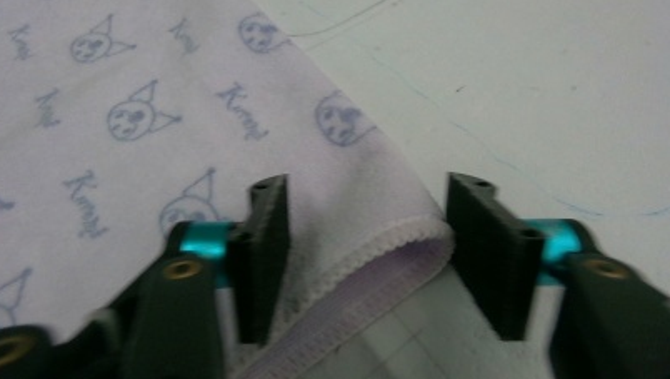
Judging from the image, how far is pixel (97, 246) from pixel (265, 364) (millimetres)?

60

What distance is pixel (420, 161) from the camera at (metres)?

0.119

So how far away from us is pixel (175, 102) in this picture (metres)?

0.132

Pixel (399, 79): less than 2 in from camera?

No

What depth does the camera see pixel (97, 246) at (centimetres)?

10.0

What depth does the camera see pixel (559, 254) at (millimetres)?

72

